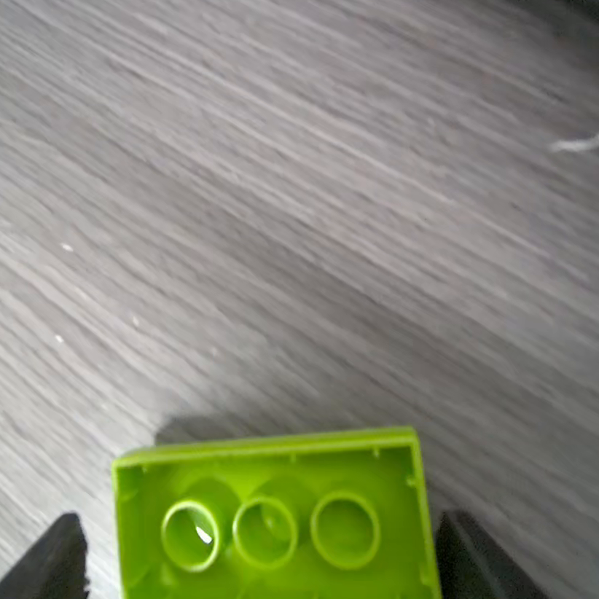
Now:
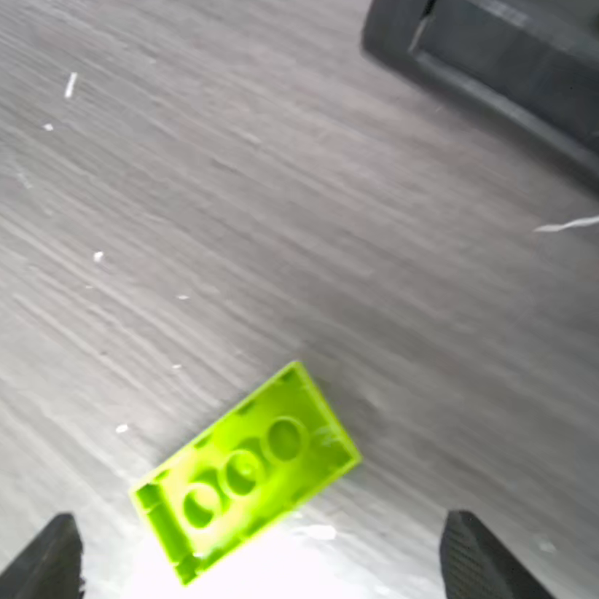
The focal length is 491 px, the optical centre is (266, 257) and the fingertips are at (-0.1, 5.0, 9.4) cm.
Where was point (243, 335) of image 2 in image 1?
[143, 298]
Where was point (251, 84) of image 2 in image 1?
out of view
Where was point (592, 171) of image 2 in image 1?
out of view
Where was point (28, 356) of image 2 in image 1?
out of view
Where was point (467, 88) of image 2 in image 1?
out of view
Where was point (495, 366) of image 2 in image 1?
[480, 347]
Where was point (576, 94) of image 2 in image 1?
out of view
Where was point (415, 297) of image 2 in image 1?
[371, 248]
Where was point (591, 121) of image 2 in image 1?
out of view
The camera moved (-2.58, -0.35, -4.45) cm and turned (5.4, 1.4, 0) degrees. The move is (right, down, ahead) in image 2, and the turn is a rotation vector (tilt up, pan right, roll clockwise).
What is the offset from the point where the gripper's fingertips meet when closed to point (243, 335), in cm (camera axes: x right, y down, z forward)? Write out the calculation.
Same point in image 1: (143, 298)
Lens distortion: small
Without the rotation = (143, 298) rotated by (-5.4, -1.4, 0) degrees = (129, 346)
Disparity in x = 129 - 243 = -114 px
Pixels from centre = 129 - 266 = -137 px
Depth = (focal length * move right - pixels from centre * move ahead) / disparity = (491 * (-2.58) - (-137) * (-4.45)) / (-114) = (-1266.78 - 609.65) / (-114) = -1876.43 / (-114) = 16.5 cm
Right of the camera: about -0.8 cm
Down from the camera: about 2.4 cm
Offset = (right, down, depth) - fingertips = (-0.8, 2.4, 16.5) - (-0.1, 5.0, 9.4) = (-0.7, -2.6, 7.1) cm
Is that point where the fingertips would close? no
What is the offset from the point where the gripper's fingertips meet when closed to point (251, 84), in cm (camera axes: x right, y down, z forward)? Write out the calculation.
Same point in image 1: out of view, so can't triangulate
Estimated depth: about 17.8 cm
Right of the camera: about -0.5 cm
Down from the camera: about -5.9 cm
Offset = (right, down, depth) - fingertips = (-0.5, -5.9, 17.8) - (-0.1, 5.0, 9.4) = (-0.4, -10.9, 8.4) cm
Is that point where the fingertips would close? no
